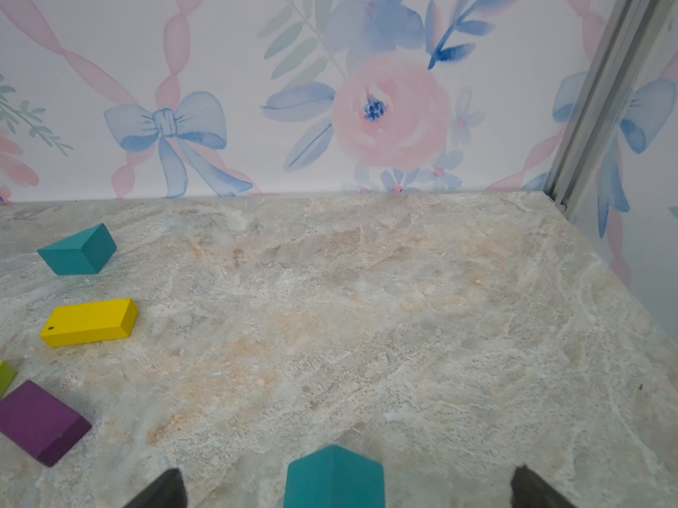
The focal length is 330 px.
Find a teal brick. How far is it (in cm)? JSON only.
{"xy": [332, 480], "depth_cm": 17.0}
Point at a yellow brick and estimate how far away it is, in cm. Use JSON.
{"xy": [95, 322], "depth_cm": 26.3}
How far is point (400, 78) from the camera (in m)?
0.38
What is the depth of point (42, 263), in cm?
33.9
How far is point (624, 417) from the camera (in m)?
0.22
